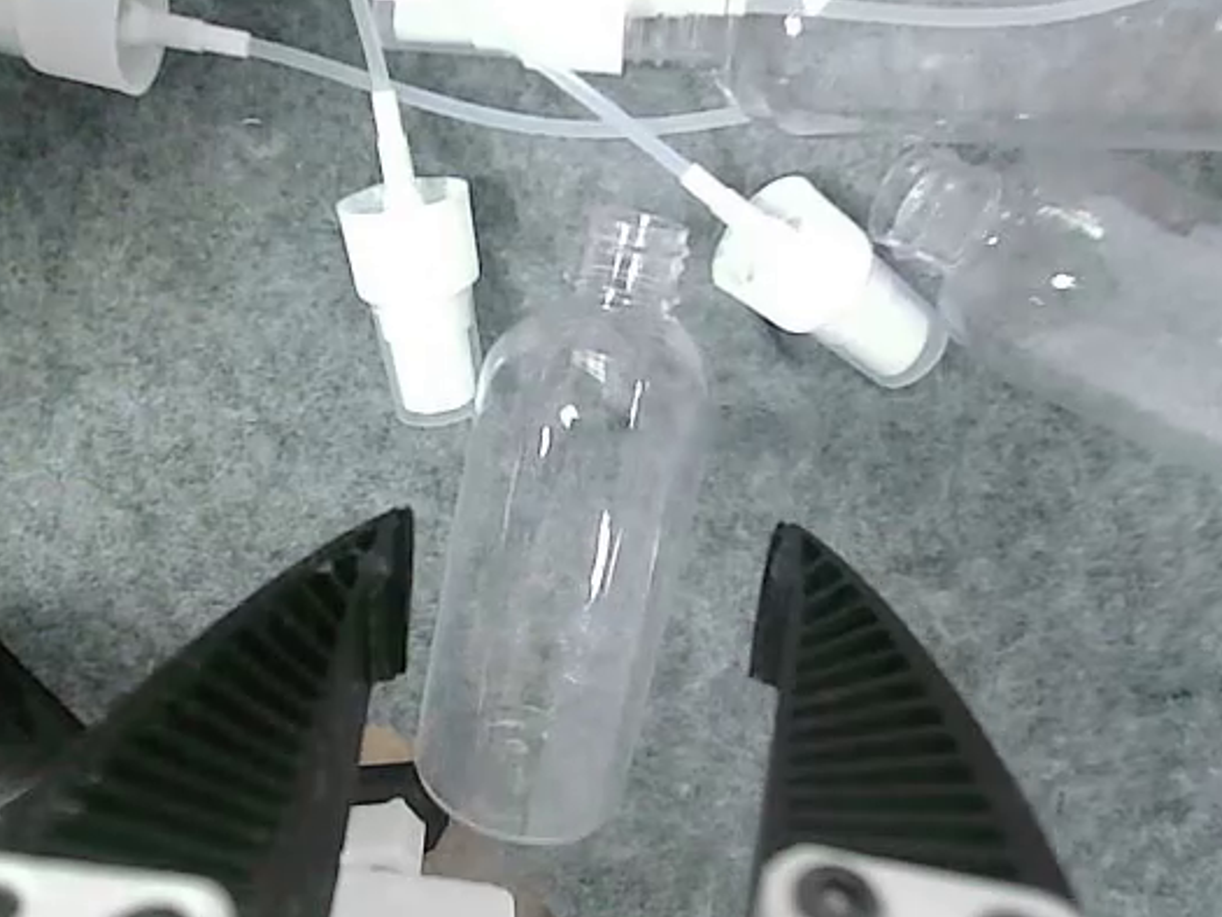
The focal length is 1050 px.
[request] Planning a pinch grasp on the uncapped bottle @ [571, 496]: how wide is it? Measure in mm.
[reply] approximately 47 mm
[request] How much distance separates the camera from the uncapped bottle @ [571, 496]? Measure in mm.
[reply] approximately 209 mm
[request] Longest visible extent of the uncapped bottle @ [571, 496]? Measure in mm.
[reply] approximately 131 mm
